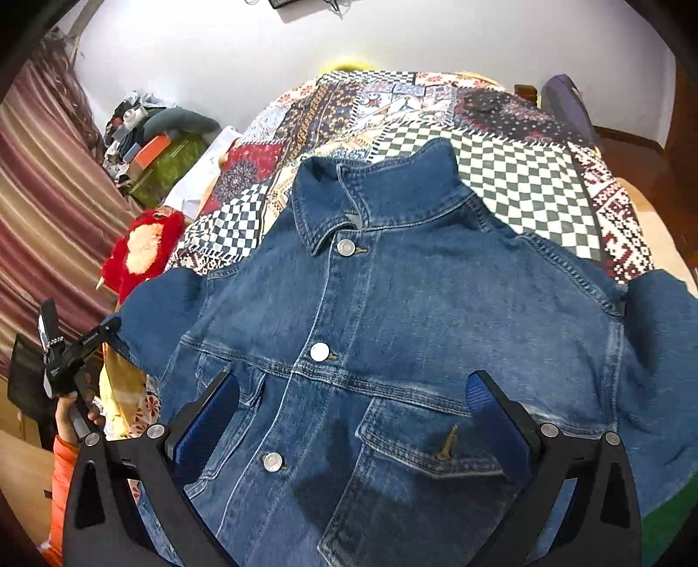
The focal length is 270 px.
pixel of the blue denim jacket ... <392, 331>
measured depth of the spot at pixel <293, 93> (cm) ... 56.5
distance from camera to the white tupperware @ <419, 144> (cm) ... not in the image
pixel of the patchwork-patterned bedspread ... <515, 174>
